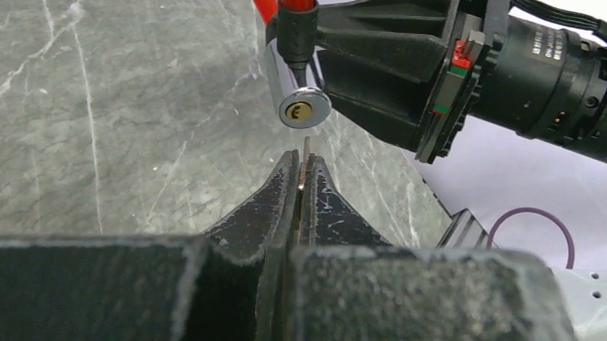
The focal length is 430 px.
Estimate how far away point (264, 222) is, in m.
0.086
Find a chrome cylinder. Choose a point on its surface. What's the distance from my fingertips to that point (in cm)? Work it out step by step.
Where the fingertips would meet: at (306, 162), depth ~ 14.9 cm
Chrome cylinder: at (300, 98), depth ~ 18.0 cm
Ahead = object depth - fingertip depth = 18.0 - 14.9 = 3.1 cm
Right of the fingertips ~ -0.4 cm
Down from the fingertips ~ -2.3 cm
Straight-line distance = sqrt(ahead**2 + right**2 + down**2) = sqrt(3.1**2 + (-0.4)**2 + (-2.3)**2) = 3.9 cm
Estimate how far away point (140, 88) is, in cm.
41.2
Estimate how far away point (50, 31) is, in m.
0.381
